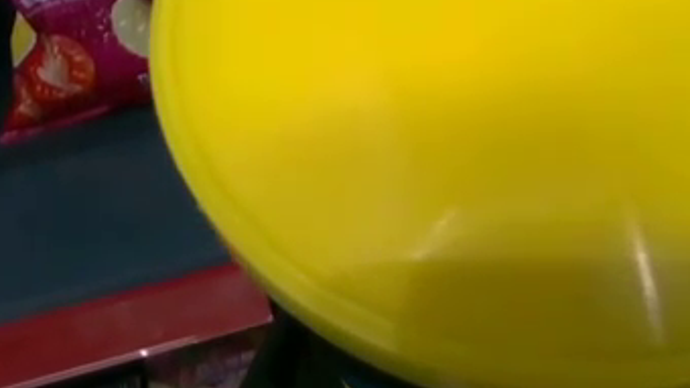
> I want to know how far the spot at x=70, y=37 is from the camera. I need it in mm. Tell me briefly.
About 472 millimetres from the camera.
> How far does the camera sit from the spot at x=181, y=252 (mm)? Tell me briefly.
Somewhere near 382 millimetres.
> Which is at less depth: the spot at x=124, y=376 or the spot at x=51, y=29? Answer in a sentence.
The spot at x=51, y=29 is in front.
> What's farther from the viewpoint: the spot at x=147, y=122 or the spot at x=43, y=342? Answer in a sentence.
The spot at x=147, y=122 lies farther out.
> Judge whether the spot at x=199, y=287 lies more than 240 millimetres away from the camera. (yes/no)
yes
